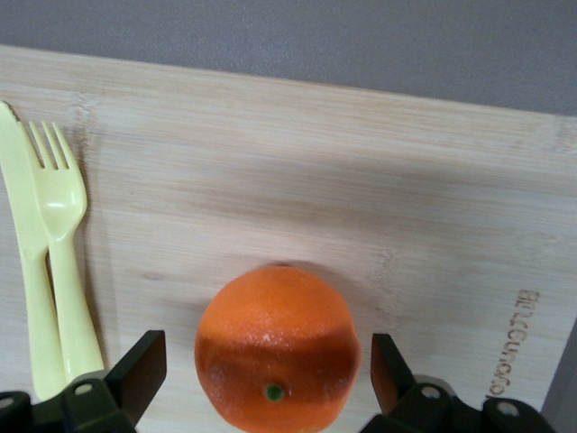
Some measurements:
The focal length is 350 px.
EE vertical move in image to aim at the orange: up
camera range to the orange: 14 cm
